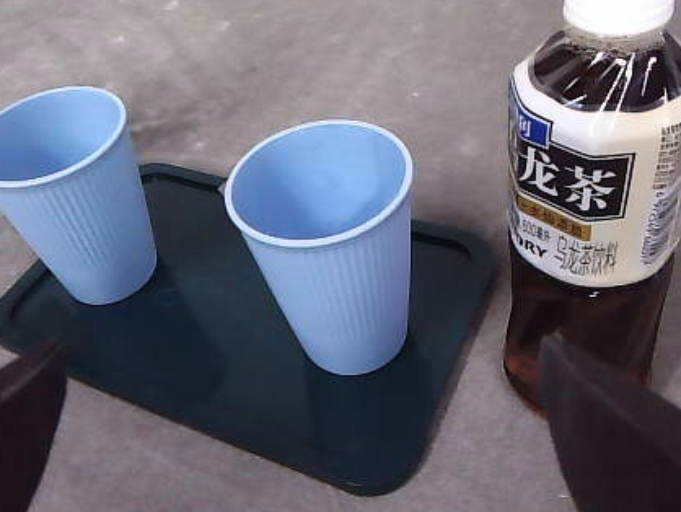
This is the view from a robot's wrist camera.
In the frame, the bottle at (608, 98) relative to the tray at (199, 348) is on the right.
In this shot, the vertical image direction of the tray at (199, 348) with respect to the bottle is down.
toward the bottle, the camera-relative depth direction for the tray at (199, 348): closer
